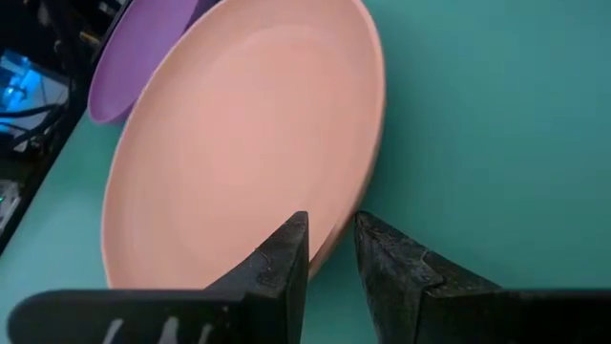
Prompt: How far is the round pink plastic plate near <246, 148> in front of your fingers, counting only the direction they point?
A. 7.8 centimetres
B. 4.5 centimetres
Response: A

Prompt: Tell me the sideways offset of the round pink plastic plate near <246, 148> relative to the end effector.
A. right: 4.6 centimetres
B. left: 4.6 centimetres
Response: B

